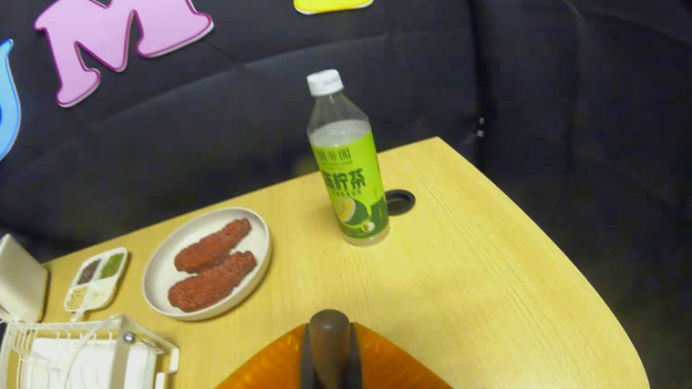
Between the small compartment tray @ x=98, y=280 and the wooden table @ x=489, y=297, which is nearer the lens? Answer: wooden table
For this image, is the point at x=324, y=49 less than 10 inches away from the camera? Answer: no
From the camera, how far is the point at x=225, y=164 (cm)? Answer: 55.4
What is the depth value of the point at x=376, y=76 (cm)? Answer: 56.5
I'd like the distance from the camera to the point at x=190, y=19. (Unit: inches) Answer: 15.3
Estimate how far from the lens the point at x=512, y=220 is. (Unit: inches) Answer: 11.8
